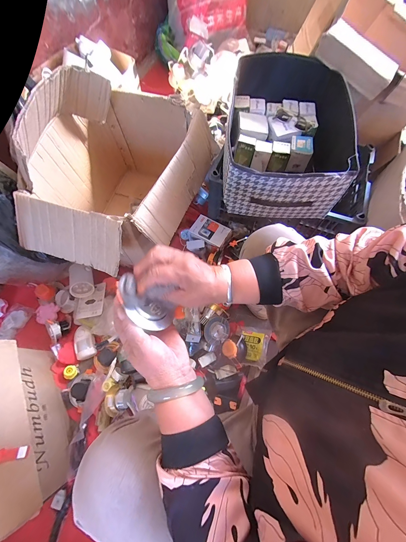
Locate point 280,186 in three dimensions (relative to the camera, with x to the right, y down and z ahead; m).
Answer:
(0.180, -0.194, 0.531)

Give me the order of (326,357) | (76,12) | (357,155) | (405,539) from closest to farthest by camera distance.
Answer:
(405,539) < (326,357) < (357,155) < (76,12)

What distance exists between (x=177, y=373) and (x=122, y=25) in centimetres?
188.2

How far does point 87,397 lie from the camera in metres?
0.69

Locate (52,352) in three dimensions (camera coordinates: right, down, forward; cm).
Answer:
(-48.7, 26.6, 75.0)

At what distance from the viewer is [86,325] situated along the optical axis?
2.544 feet

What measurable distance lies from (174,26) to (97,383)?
2032 mm

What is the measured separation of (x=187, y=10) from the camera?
4.219ft

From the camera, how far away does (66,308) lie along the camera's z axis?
0.81 m

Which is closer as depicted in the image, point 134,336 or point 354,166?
point 134,336

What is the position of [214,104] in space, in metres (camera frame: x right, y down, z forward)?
(0.060, -0.827, 1.153)

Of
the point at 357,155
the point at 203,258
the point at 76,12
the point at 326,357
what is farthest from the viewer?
the point at 76,12

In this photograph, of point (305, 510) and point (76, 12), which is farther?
point (76, 12)

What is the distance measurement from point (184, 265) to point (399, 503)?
0.838ft

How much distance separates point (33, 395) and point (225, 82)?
4.833 feet

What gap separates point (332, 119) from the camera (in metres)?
0.73

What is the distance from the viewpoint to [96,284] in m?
0.81

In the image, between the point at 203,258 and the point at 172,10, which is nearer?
the point at 203,258

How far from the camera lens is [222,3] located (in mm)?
1394

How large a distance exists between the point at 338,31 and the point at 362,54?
9.1 cm

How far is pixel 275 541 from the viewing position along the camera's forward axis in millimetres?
169

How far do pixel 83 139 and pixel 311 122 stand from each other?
2.577 feet

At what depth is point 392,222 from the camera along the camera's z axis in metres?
0.63
